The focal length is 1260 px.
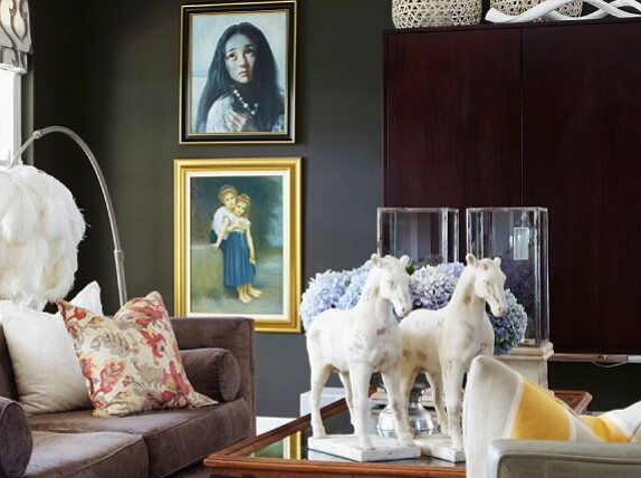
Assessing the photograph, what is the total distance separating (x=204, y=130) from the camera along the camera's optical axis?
6.64 metres

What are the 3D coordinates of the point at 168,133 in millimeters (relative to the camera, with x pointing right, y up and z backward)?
(-817, 566, -6743)

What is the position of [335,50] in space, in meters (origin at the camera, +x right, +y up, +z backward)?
(0.07, 0.96, -6.54)

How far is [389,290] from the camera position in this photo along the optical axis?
3.21m

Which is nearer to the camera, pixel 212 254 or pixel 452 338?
pixel 452 338

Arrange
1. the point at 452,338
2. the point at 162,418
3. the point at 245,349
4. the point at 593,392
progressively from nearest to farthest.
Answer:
the point at 452,338, the point at 162,418, the point at 245,349, the point at 593,392

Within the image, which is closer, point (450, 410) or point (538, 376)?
point (450, 410)

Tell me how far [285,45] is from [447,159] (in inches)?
47.1

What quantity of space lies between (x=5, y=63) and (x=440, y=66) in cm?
208

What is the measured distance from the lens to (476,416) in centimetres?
177

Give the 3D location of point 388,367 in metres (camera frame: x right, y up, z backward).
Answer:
(0.18, -0.34, -3.33)

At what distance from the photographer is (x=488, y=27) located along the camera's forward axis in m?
5.85

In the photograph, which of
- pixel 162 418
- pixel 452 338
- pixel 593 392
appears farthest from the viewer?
pixel 593 392

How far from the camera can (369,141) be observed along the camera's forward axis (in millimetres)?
6506

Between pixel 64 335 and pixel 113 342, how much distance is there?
0.71 feet

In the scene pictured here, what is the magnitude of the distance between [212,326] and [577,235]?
172cm

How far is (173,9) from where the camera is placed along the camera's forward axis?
22.2 ft

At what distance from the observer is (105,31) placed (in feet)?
22.5

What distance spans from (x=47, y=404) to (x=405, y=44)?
98.2 inches

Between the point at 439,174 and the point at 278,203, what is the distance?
3.36 feet

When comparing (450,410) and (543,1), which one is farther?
(543,1)

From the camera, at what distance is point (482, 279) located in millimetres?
3246

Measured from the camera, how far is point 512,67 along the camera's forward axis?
5.83 meters
